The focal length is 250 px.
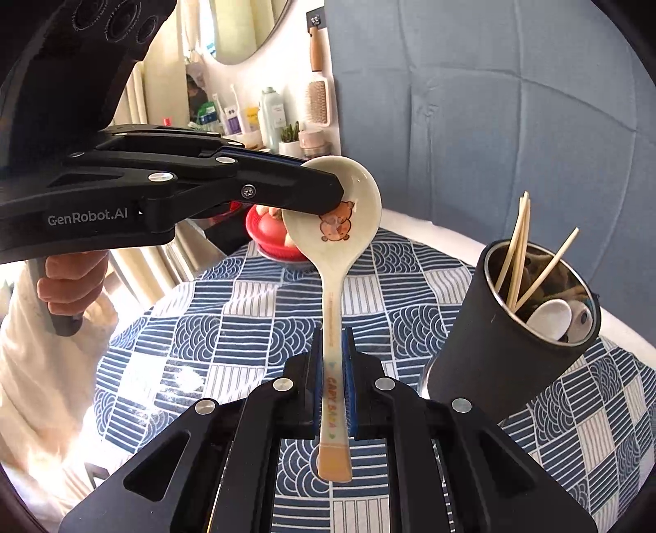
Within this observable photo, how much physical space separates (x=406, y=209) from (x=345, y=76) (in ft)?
1.041

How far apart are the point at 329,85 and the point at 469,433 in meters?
0.586

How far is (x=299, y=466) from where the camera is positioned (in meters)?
0.183

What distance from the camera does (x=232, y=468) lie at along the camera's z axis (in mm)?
44

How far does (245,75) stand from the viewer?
0.582 metres

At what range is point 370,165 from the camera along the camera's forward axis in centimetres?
50.0

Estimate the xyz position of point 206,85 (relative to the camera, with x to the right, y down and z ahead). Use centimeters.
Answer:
(-50.1, -78.1, 74.3)

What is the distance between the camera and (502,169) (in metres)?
0.304

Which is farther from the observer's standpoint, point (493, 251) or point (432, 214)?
point (432, 214)

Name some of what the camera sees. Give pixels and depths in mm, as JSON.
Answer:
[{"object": "hairbrush", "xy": [318, 103], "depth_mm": 465}, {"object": "cream ceramic spoon", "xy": [334, 263], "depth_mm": 110}, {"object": "cup", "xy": [504, 353], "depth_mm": 114}]

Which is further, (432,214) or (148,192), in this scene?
(432,214)

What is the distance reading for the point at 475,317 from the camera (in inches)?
5.41

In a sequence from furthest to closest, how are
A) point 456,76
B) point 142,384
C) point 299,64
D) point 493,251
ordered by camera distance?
point 299,64, point 456,76, point 142,384, point 493,251

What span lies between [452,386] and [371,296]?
188mm

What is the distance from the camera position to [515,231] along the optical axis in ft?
0.485

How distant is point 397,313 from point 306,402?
25.5cm

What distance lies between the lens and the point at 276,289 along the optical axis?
358mm

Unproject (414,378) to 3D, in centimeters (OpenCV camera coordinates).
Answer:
(9.4, 11.4, 24.5)
